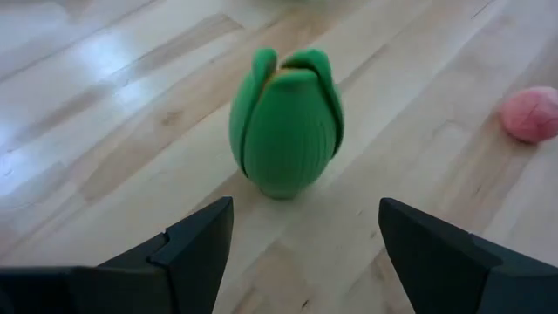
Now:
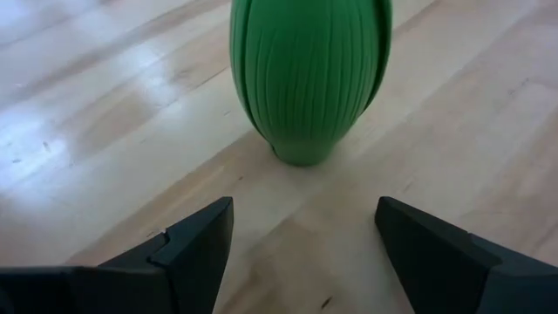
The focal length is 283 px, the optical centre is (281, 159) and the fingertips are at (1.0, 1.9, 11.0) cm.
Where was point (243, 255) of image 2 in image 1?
[241, 273]
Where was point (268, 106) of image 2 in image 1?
[259, 169]
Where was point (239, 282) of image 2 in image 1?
[239, 295]
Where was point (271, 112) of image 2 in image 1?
[262, 172]
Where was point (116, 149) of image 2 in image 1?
[123, 190]
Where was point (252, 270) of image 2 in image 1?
[249, 286]
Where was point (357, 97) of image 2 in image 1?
[323, 161]
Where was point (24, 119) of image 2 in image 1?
[31, 162]
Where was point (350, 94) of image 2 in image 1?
[318, 161]
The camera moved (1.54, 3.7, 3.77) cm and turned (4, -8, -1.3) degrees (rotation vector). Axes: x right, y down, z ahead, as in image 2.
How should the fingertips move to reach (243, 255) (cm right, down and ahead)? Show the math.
Same point in image 1: (241, 273)
Lens distortion: small
Corrected for the turn = (241, 273) rotated by (-4, 8, 1.3) degrees = (277, 295)
Shift in y = 295 - 255 = 40 px
Pixels from centre = 295 - 159 = 136 px
Depth = (focal length * move down - pixels from centre * move ahead) / shift = (283 * 3.7 - 136 * 3.77) / 40 = (1047.1 - 512.72) / 40 = 534.38 / 40 = 13.4 cm
Right of the camera = (x - centre x) * depth / focal length = (243 - 281) * 13.4 / 283 = -1.8 cm
Down from the camera = (y - centre y) * depth / focal length = (255 - 159) * 13.4 / 283 = 4.5 cm
Offset = (right, down, depth) - fingertips = (-1.8, 4.5, 13.4) - (1.0, 1.9, 11.0) = (-2.8, 2.6, 2.4) cm
Between the fingers? no
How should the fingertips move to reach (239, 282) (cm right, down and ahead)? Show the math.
Same point in image 1: (239, 295)
Lens distortion: small
Corrected for the turn = (239, 295) rotated by (-4, 8, 1.3) degrees = (275, 318)
Shift in x = 275 - 239 = 36 px
Pixels from centre = 275 - 281 = -6 px
Depth = (focal length * move right - pixels from centre * move ahead) / shift = (283 * 1.54 - (-6) * 3.77) / 36 = (435.82 - (-22.62)) / 36 = 458.44 / 36 = 12.7 cm
Right of the camera = (x - centre x) * depth / focal length = (239 - 281) * 12.7 / 283 = -1.9 cm
Down from the camera = (y - centre y) * depth / focal length = (282 - 159) * 12.7 / 283 = 5.5 cm
Offset = (right, down, depth) - fingertips = (-1.9, 5.5, 12.7) - (1.0, 1.9, 11.0) = (-2.9, 3.6, 1.7) cm
Between the fingers? no
